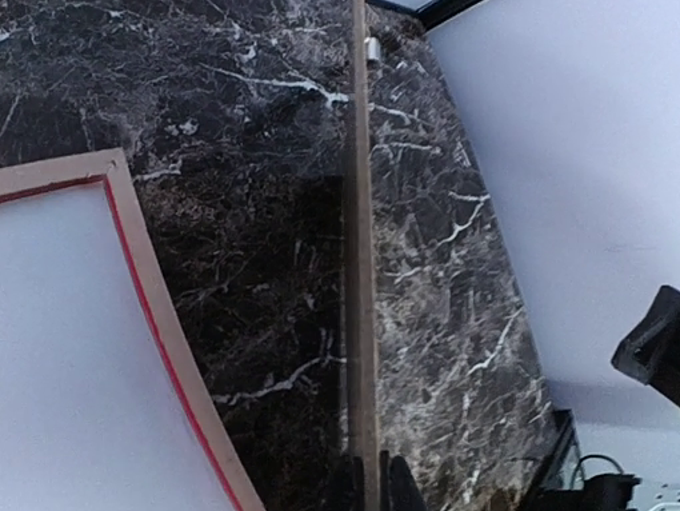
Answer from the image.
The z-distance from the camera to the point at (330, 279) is 38.4 centimetres.
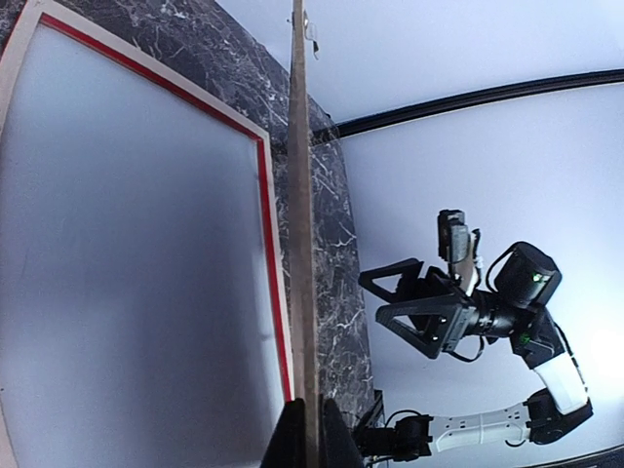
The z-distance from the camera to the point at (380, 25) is 52.9 centimetres.
